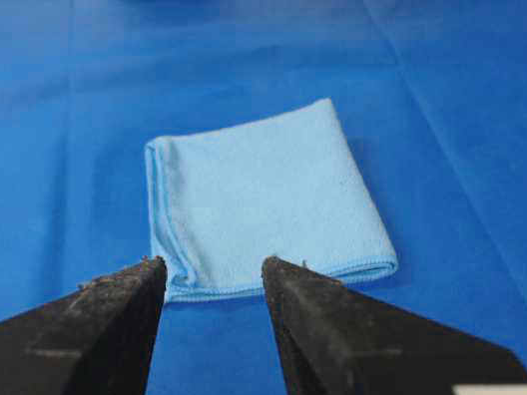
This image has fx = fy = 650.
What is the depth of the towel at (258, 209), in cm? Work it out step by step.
Real span: about 14.1 cm
Edges: (150, 234), (364, 185)
Span in pixels = sqrt((364 - 150)^2 + (234 - 185)^2) = 220 px
Distance = focal length * real span / span in pixels = 650 * 14.1 / 220 = 41.7 cm
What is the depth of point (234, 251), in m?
0.40
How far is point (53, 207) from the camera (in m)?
0.45
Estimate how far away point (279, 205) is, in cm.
42.2
